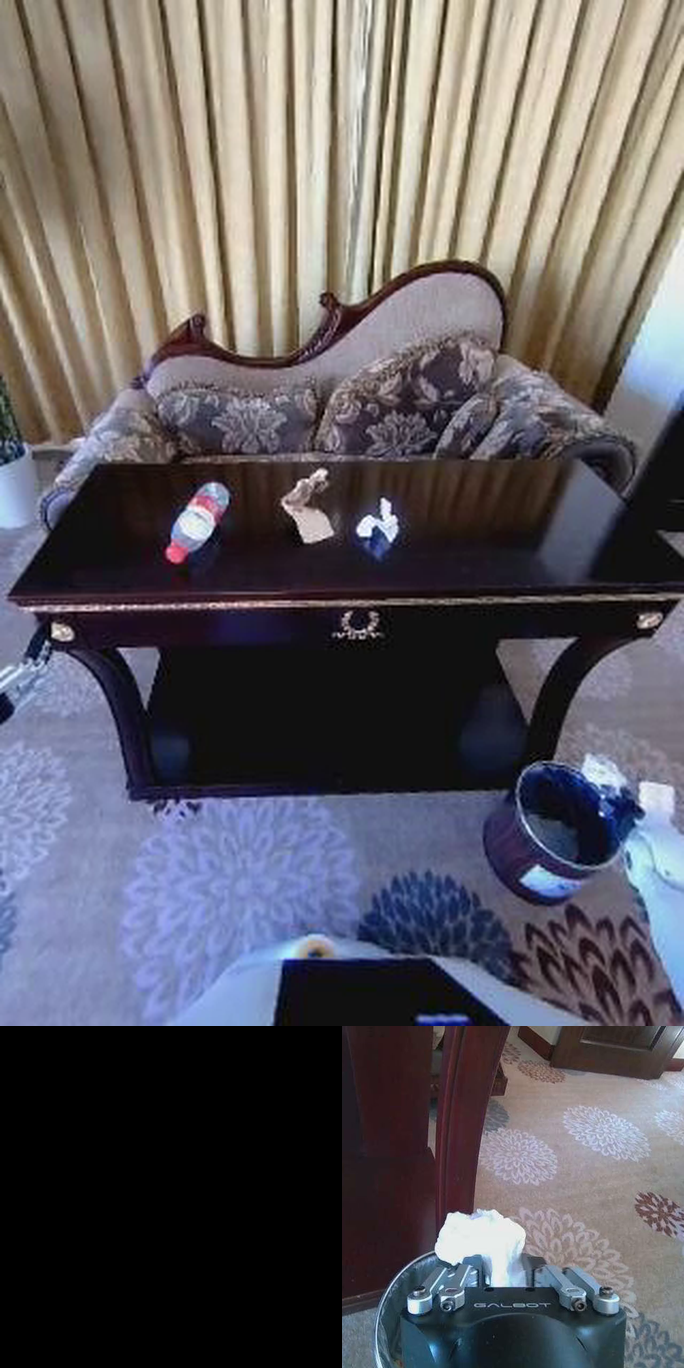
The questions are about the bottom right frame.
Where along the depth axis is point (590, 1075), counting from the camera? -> Roughly 1.853 meters.
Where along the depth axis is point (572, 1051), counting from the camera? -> Roughly 1.768 meters.
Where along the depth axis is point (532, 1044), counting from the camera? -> Roughly 1.943 meters.
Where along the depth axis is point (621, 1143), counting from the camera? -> Roughly 1.327 meters.
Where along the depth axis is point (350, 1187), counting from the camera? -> Roughly 0.678 meters.
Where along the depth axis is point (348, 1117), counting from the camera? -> Roughly 0.667 meters.
